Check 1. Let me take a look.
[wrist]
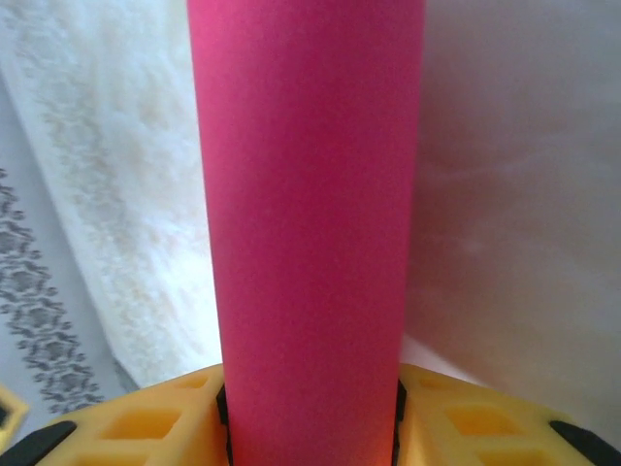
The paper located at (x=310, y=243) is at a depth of 6.0 cm.
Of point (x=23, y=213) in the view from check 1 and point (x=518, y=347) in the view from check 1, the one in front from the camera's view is point (x=518, y=347) in the view from check 1.
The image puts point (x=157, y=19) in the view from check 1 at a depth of 14.6 cm.
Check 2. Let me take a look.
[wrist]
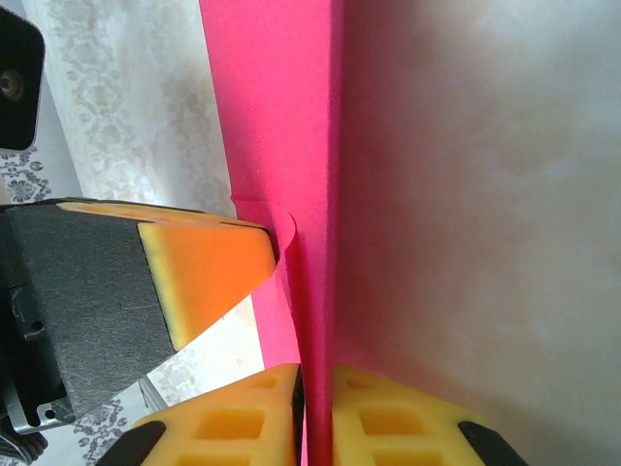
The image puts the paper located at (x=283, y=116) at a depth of 9.7 cm.
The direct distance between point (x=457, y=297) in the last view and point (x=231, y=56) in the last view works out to 9.2 cm.
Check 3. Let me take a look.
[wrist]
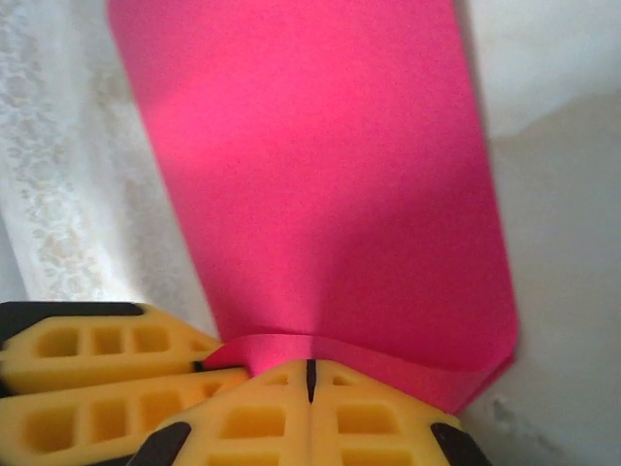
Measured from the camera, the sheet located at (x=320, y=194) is 7.8 cm away.
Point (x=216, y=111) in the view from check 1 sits 5.9 cm from the camera.
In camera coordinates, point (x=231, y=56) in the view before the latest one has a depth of 11.3 cm.
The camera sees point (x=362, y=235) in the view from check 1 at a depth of 6.1 cm.
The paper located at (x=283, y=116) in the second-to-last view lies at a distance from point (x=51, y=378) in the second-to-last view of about 10.5 cm.
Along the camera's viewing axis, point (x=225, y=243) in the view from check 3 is 11.0 cm out.
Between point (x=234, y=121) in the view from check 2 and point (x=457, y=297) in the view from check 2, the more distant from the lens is point (x=234, y=121) in the view from check 2.
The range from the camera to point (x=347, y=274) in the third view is 7.8 cm.
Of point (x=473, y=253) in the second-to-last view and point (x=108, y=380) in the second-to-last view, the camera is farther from point (x=108, y=380) in the second-to-last view.
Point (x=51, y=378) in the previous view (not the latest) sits 11.5 cm from the camera.
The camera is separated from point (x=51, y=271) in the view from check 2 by 9.6 cm.
